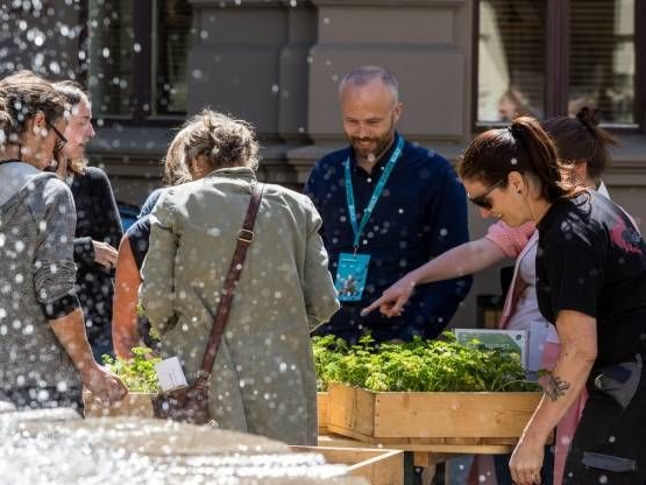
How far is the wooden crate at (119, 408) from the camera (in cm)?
1144.8
